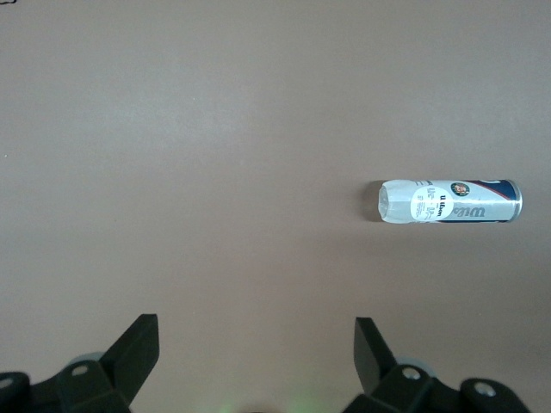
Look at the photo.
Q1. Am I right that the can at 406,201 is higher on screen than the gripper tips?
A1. Yes.

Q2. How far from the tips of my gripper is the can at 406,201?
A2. 0.440 m.

